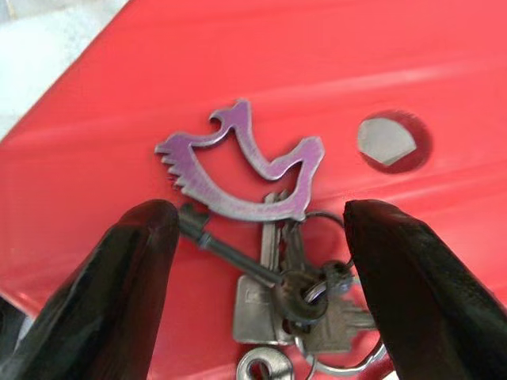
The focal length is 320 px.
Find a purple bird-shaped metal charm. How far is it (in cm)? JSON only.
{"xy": [196, 184], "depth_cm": 11.2}
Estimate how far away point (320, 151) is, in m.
0.121
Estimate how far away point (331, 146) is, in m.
0.127
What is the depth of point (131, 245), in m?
0.067
